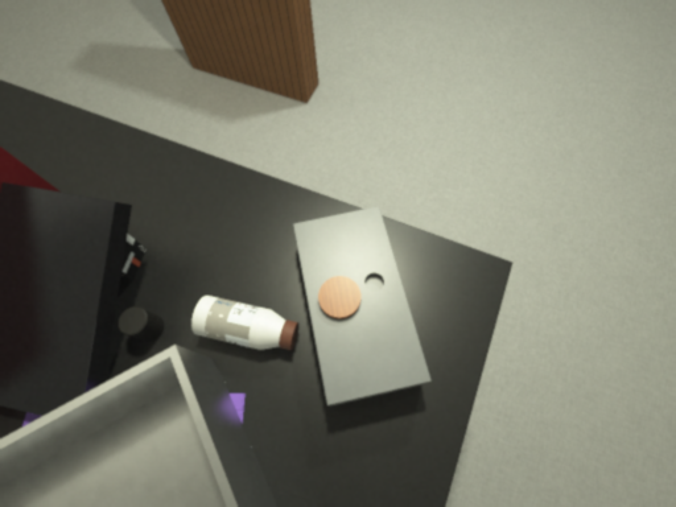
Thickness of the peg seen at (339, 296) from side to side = 0.043 m
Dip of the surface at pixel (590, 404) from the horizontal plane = 0 degrees
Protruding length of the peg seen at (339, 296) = 0.007 m
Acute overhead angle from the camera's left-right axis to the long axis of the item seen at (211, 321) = 13 degrees
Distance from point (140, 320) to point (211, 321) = 0.077 m
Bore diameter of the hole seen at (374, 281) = 0.020 m
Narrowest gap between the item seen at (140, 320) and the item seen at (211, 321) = 0.047 m
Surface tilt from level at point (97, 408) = 90 degrees
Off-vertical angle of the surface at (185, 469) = 90 degrees
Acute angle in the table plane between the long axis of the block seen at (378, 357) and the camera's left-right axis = 78 degrees
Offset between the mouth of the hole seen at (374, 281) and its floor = 0.009 m
